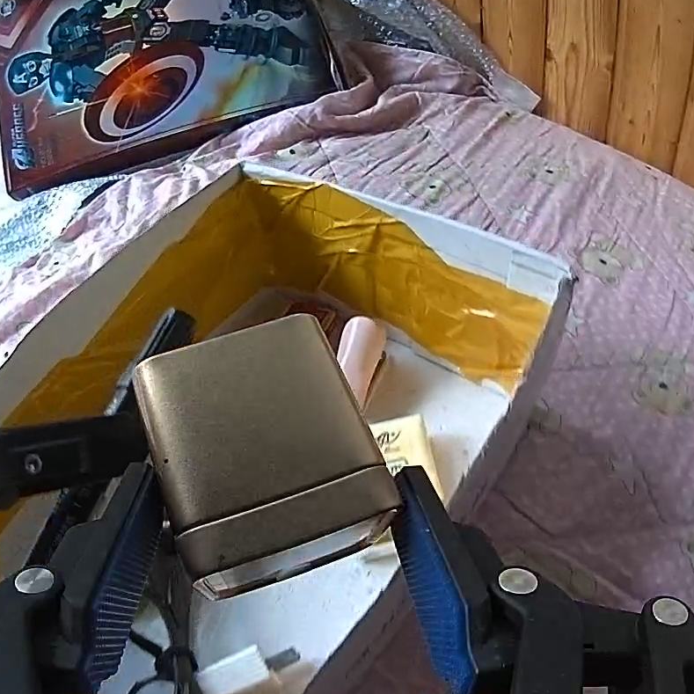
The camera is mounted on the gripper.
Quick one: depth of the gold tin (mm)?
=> 113 mm
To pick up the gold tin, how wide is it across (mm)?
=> 45 mm
